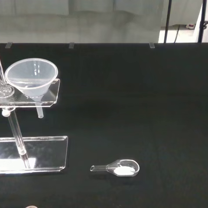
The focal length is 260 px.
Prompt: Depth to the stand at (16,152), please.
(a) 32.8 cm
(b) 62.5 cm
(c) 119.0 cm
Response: b

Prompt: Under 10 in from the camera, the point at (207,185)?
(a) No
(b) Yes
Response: a

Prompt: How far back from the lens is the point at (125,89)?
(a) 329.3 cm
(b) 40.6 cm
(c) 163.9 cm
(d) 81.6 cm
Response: d

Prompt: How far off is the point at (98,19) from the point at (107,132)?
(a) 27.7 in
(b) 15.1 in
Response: a

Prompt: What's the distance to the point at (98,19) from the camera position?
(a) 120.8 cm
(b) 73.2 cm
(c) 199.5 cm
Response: a

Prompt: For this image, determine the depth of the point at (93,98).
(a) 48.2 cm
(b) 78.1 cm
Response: b

